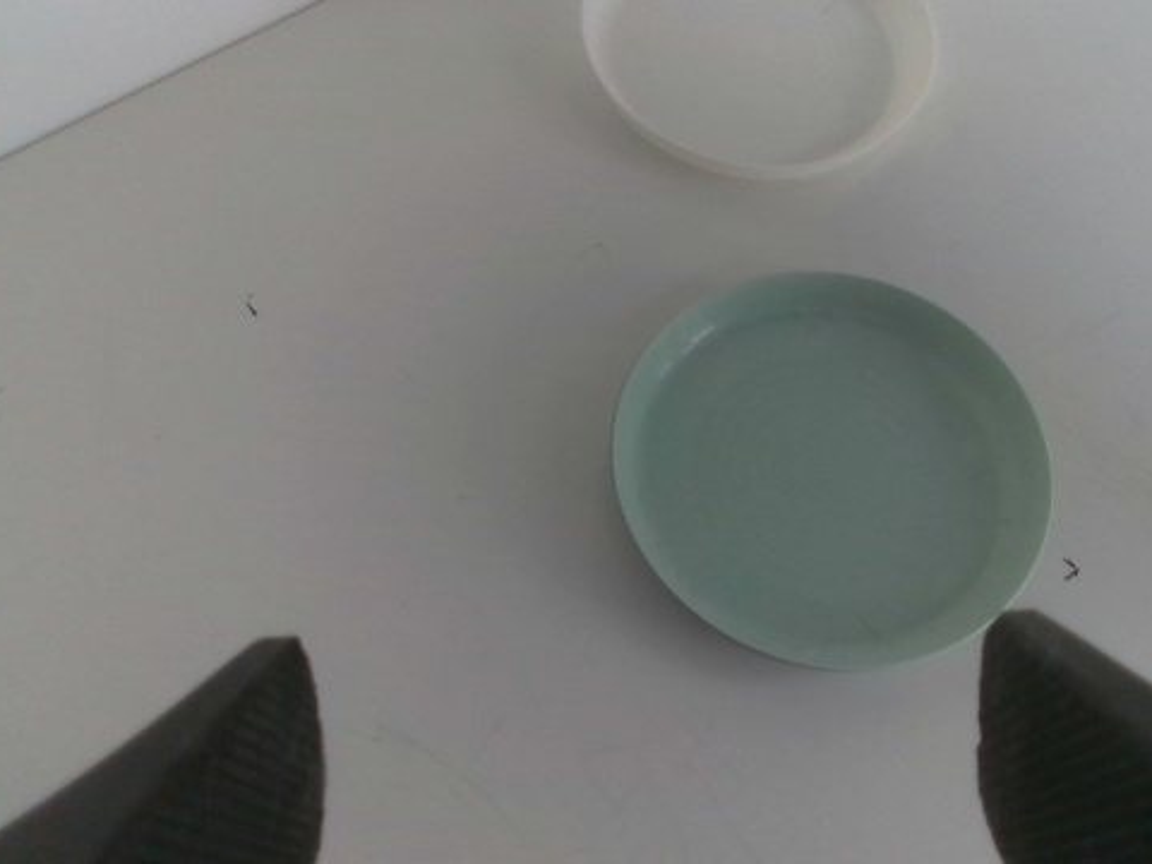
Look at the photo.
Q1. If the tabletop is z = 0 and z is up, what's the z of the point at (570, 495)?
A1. 0.0 cm.

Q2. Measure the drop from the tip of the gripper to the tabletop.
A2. 31.2 cm.

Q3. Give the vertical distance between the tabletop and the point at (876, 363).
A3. 1.5 cm.

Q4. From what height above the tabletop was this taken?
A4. 43.1 cm.

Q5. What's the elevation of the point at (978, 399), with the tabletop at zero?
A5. 2.7 cm.

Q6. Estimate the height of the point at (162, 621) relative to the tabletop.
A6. 0.0 cm.

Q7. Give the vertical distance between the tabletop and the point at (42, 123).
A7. 2.5 cm.

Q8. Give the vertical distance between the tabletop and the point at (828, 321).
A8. 2.0 cm.

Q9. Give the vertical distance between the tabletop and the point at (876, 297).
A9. 3.1 cm.

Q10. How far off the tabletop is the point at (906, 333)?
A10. 2.5 cm.

